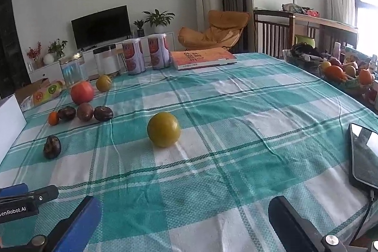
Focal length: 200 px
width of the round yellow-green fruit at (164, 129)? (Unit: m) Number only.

0.048

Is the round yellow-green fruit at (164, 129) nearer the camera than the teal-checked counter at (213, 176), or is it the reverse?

teal-checked counter

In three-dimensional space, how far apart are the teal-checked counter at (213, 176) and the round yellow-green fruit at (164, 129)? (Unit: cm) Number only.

9.6

